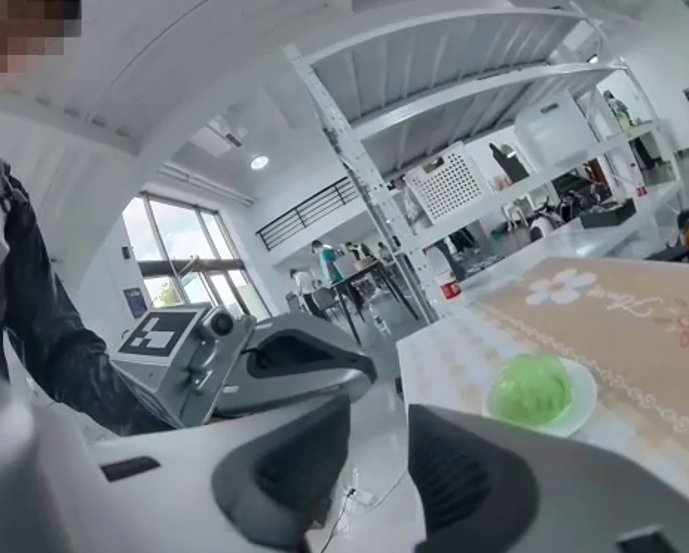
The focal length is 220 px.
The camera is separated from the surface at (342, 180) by 240.3 in.
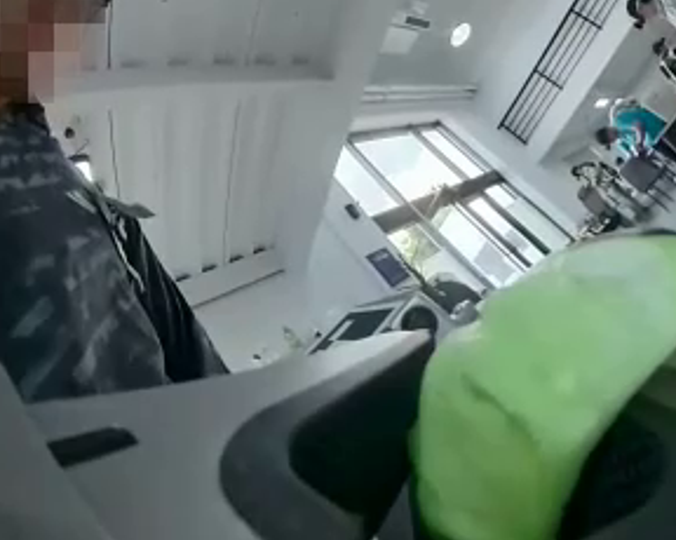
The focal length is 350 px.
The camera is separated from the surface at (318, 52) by 77.0 in.
